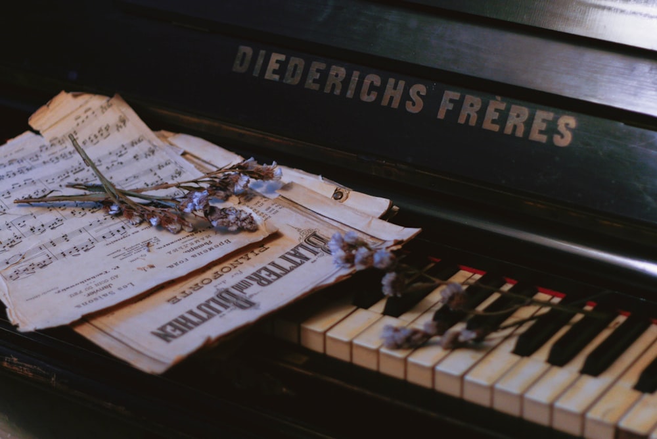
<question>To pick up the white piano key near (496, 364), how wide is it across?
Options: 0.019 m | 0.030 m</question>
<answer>0.019 m</answer>
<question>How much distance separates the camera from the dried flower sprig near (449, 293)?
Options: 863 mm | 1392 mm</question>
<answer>863 mm</answer>
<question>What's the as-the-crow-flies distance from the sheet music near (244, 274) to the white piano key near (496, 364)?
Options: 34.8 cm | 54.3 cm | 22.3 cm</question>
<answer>22.3 cm</answer>
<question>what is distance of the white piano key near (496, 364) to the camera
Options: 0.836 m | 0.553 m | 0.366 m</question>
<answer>0.836 m</answer>
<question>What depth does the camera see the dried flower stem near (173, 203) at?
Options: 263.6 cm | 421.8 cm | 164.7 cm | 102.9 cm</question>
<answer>102.9 cm</answer>
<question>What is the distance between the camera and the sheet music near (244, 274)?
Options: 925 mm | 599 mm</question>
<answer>925 mm</answer>
